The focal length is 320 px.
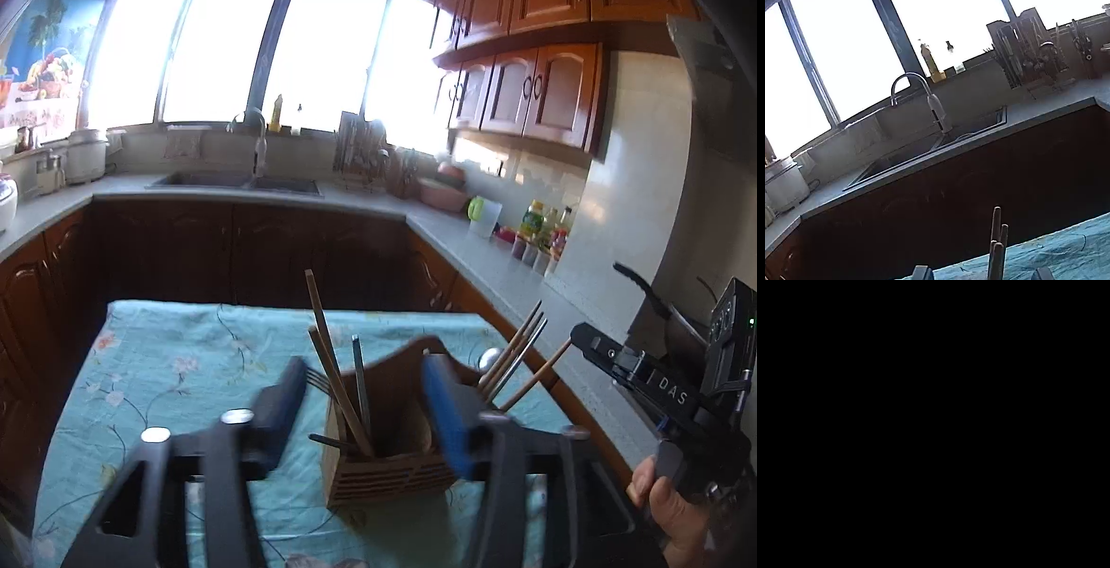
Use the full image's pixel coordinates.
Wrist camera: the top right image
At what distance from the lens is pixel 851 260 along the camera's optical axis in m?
1.332

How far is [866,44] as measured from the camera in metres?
1.721

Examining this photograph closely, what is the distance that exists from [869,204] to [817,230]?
13.05 inches

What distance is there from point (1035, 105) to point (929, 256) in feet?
2.447

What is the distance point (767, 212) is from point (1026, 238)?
4.337 feet

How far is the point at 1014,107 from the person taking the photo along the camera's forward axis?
1327 mm

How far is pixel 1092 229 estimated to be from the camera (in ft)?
1.307

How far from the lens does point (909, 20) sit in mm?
1638

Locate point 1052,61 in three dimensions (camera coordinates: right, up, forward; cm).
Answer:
(47.9, 35.3, 126.8)

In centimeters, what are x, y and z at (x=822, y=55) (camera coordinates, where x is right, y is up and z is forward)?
(-70.5, 53.3, 179.4)

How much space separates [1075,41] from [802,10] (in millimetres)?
1564

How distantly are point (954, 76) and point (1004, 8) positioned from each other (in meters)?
0.466

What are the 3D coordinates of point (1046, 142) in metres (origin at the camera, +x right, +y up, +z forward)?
(0.366, -0.001, 1.028)

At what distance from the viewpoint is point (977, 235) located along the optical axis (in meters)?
1.163

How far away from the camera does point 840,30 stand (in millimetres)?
1731

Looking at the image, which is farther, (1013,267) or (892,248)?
(892,248)

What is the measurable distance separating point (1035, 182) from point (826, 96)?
1.355 m

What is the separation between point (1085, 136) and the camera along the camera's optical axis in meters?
0.988

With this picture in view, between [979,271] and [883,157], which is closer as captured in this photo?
[979,271]

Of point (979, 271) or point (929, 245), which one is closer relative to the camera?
point (979, 271)

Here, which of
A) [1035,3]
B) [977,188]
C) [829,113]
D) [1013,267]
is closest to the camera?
[1013,267]

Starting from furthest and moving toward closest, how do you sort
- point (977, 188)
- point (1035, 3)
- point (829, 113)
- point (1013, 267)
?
1. point (829, 113)
2. point (1035, 3)
3. point (977, 188)
4. point (1013, 267)

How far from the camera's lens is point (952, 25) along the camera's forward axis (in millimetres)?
1605
